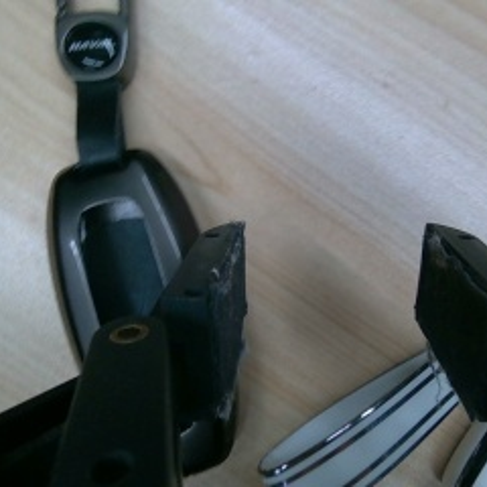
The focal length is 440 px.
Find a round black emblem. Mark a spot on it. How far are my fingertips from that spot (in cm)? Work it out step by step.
Where the fingertips would meet: pixel (332, 269), depth ≈ 11.2 cm
Round black emblem: pixel (90, 39), depth ≈ 12.4 cm
Forward = object depth − fingertip depth = 12.4 − 11.2 = 1.2 cm
Right of the fingertips ≈ -6.7 cm
Down from the fingertips ≈ -6.4 cm
Straight-line distance = √(forward² + right² + down²) = √(1.2² + (-6.7)² + (-6.4)²) = 9.3 cm
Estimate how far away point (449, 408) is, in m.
0.130
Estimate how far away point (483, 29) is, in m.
0.141
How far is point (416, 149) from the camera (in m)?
0.137
